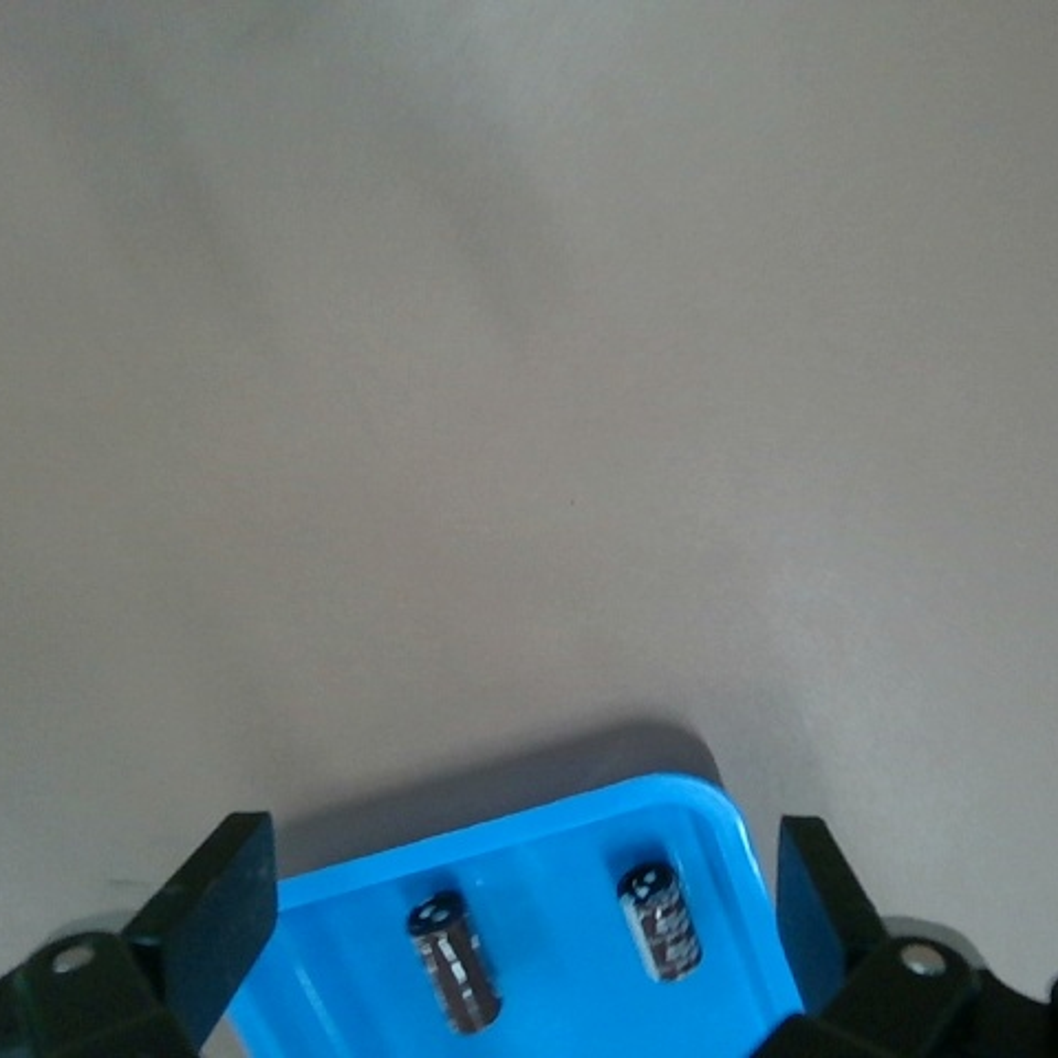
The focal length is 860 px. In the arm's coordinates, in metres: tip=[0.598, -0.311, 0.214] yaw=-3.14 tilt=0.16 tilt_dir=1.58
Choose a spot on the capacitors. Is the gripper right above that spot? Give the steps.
Capacitors: at (450, 964)
Going straight down, the gripper lands at: (555, 556)
Error right in the image ≈ -0.054 m
Error up in the image ≈ -0.192 m
Image right, in the arm's axes = (cos(yaw), sin(yaw)) = (cos(-3.14), sin(-3.14)) = (-1.000, -0.002)
Image up, in the arm's axes = (-sin(yaw), cos(yaw)) = (0.002, -1.000)
Move = error right × image right + error up × image up = -0.054 × (-1.000, -0.002) + (-0.192) × (0.002, -1.000) = (0.054, 0.192) m
New position = tip + move = (0.598, -0.311) + (0.054, 0.192) = (0.652, -0.119) m
Distance to move = √(0.054² + 0.192²) = 0.199 m
Lined up (within 0.02 m)? 0.199 ≥ 0.02, so no
